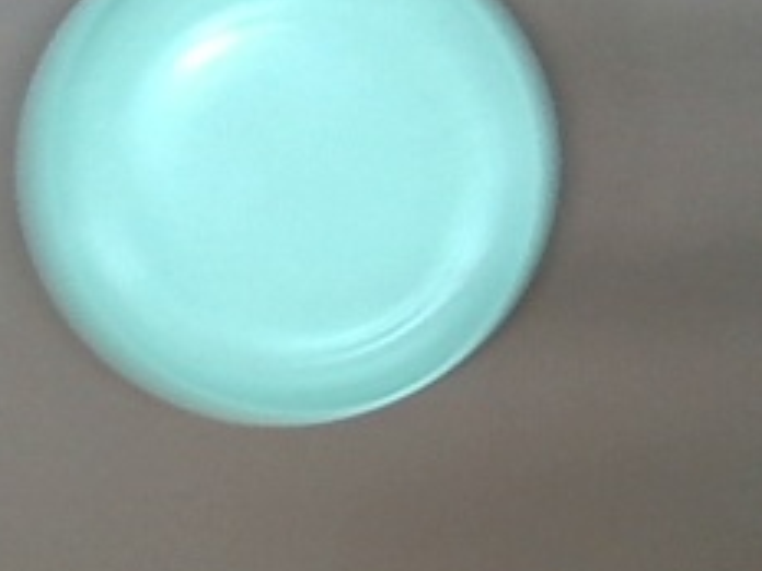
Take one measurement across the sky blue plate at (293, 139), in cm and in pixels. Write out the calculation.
Physical span ≈ 20.5 cm
Opposite edges: (18, 167), (556, 167)
Span in the image = 556 - 18 = 538 px
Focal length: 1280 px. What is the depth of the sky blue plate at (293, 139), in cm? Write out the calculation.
Depth = focal length · physical span / span in the image = 1280 · 20.5 / 538 = 48.8 cm
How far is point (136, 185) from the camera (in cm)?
50.5
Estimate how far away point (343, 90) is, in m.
0.503
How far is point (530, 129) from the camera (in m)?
0.490
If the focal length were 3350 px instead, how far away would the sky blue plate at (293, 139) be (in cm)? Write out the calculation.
Depth = focal length · physical span / span in the image = 3350 · 20.5 / 538 = 127.6 cm
